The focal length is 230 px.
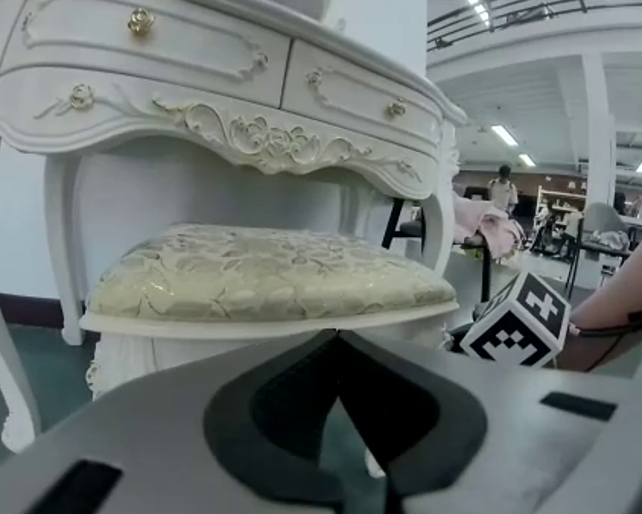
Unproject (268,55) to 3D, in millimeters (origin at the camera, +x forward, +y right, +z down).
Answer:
(245, -79, -277)

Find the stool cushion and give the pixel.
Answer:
[271, 262]

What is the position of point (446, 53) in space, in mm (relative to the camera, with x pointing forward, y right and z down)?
(2179, 1748, -2793)

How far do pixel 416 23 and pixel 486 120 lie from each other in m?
4.131

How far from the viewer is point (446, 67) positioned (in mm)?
2280

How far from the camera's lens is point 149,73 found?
180 millimetres

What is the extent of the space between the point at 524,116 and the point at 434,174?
4.825 m

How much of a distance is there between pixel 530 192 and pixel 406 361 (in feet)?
25.248

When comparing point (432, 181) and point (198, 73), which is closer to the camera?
point (198, 73)

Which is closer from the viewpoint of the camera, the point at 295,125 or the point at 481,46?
the point at 295,125

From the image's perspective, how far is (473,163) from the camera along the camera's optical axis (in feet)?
15.829

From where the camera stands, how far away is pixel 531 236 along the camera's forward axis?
4901 mm

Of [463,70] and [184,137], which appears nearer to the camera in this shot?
[184,137]

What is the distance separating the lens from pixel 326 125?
0.321 m

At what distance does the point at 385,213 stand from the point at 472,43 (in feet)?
10.561

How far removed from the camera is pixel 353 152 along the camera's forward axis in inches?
13.85

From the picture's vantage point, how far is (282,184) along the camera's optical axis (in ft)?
2.427

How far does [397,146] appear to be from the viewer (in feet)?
1.248
